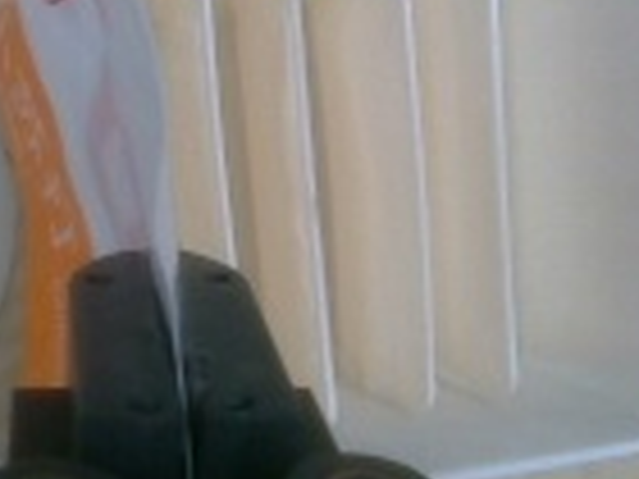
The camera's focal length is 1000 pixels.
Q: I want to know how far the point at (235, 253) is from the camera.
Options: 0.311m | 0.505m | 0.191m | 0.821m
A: 0.311m
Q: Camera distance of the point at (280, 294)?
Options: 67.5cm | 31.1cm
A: 31.1cm
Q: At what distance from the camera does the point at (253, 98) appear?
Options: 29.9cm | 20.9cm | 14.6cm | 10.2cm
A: 29.9cm
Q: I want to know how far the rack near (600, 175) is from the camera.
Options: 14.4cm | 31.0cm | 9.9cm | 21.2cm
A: 31.0cm
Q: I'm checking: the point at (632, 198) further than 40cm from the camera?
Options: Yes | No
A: No
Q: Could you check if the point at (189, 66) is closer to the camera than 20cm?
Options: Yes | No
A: No
